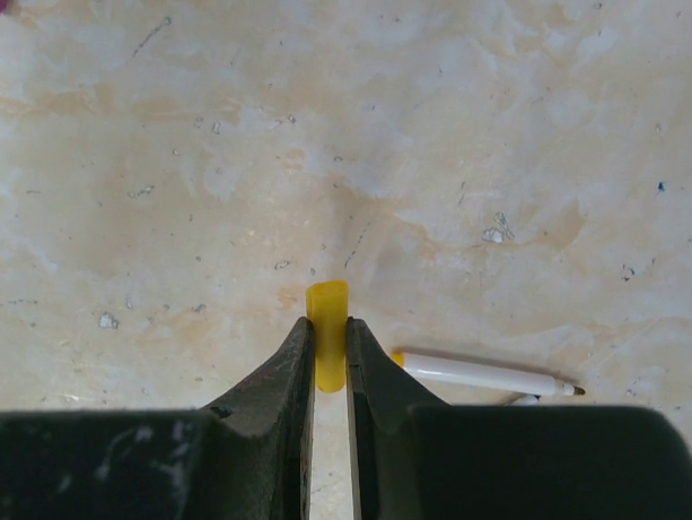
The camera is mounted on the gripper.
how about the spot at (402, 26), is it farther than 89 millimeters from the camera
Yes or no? yes
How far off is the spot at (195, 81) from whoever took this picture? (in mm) about 159 millimeters
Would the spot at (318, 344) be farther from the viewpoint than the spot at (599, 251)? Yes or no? no
